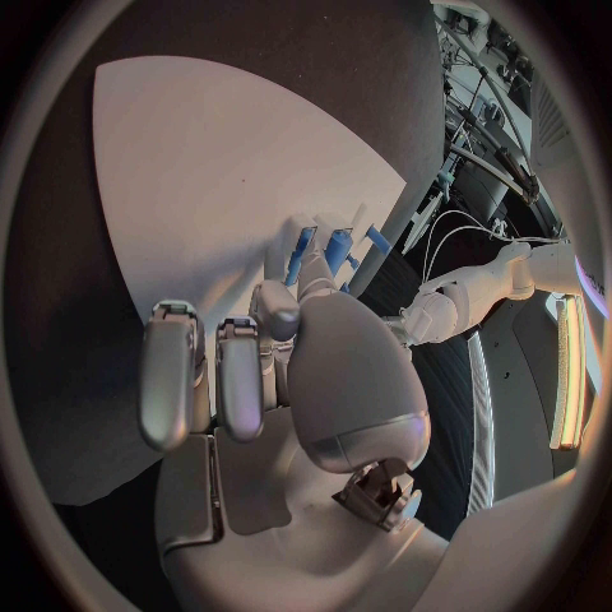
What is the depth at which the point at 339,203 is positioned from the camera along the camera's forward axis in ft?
0.520

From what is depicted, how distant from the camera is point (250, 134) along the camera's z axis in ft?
0.214

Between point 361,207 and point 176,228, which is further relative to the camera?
point 361,207

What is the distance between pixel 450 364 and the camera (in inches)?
57.73

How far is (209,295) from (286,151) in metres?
0.091

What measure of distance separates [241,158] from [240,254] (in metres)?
0.052

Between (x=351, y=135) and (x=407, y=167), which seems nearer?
(x=351, y=135)

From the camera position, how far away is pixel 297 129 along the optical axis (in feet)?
0.261

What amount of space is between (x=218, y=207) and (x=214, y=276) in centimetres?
3.9

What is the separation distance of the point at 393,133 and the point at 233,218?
19.3cm

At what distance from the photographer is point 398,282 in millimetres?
1783

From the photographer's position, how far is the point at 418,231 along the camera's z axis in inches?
55.06

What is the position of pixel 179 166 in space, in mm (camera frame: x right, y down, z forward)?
(-52, -47, 52)

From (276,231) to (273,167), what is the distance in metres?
0.041

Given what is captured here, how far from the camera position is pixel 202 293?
104 millimetres

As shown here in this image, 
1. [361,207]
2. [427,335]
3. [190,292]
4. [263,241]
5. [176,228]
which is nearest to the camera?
[176,228]

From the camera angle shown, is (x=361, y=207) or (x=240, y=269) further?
(x=361, y=207)

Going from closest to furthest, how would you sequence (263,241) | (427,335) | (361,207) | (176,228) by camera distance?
(176,228)
(263,241)
(361,207)
(427,335)

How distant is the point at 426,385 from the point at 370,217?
4.774 ft

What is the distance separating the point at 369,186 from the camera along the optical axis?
0.178m

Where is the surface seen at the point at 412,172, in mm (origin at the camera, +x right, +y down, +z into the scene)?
(223, -213, 260)

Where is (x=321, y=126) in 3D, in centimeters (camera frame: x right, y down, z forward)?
(1.3, -9.3, 8.8)

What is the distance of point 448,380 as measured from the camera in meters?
1.302
